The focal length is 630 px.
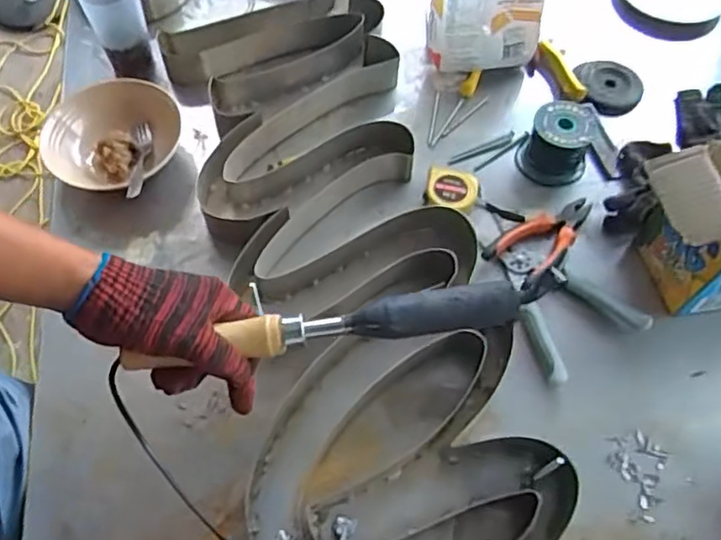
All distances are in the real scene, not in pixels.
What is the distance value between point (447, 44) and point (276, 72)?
0.754ft

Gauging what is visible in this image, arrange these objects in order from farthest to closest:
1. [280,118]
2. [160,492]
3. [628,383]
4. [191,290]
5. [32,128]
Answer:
[32,128]
[280,118]
[628,383]
[160,492]
[191,290]

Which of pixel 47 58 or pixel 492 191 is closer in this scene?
pixel 492 191

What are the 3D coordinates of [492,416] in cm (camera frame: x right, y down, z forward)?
(12.6, 13.9, 63.4)

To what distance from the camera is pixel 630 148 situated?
785 millimetres

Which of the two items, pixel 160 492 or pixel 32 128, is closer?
pixel 160 492

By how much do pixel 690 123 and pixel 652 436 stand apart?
0.41m

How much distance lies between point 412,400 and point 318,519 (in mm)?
140

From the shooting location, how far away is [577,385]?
2.155ft

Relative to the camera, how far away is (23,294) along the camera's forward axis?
1.406 feet

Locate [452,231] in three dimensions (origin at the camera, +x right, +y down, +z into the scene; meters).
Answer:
(0.103, -0.045, 0.721)

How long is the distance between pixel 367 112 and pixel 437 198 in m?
0.18

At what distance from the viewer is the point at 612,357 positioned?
2.209 ft

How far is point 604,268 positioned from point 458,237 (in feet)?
0.56

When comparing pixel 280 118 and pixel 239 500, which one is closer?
pixel 239 500

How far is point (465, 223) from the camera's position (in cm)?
71.2

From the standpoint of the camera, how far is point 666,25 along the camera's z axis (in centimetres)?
91.5

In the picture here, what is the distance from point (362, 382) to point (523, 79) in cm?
48.4

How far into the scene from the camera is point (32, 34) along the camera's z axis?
1905 millimetres

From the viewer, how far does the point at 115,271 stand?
44.1cm

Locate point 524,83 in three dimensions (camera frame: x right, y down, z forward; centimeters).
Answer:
(22.5, -25.7, 86.3)

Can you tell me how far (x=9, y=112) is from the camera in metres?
1.75

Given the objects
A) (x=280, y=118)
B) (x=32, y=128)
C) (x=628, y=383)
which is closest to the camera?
(x=628, y=383)
